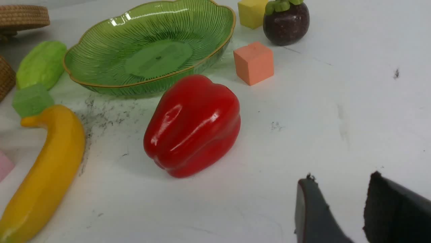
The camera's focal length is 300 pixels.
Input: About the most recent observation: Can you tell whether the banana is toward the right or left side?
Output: Left.
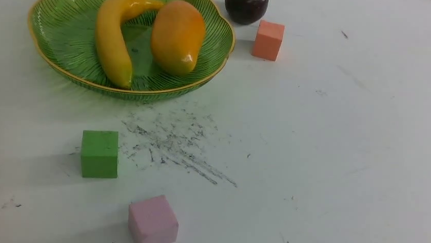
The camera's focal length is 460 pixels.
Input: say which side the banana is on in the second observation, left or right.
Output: Left.
